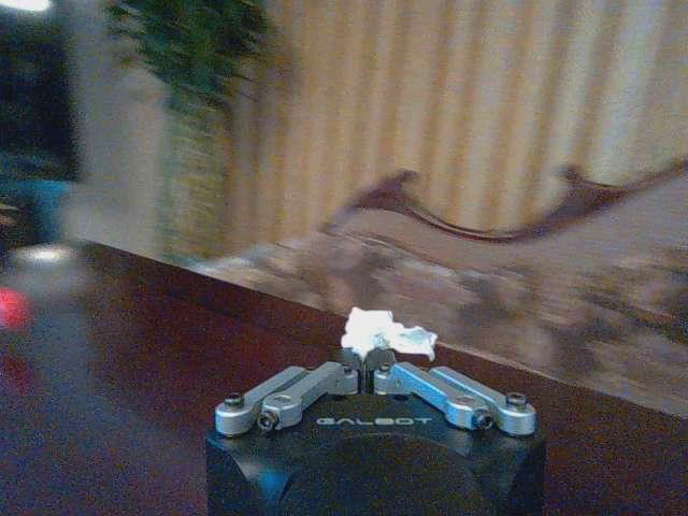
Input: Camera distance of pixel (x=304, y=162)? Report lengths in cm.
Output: 242 cm.
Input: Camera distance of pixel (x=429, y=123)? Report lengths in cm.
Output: 203 cm.
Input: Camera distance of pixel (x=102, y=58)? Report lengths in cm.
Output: 231 cm.
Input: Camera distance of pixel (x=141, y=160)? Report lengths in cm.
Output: 263 cm.
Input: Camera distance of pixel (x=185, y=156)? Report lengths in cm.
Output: 191 cm.
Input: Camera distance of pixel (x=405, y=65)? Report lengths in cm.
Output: 204 cm.
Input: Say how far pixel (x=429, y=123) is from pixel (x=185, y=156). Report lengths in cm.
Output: 116 cm.
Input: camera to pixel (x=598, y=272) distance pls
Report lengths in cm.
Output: 117 cm.
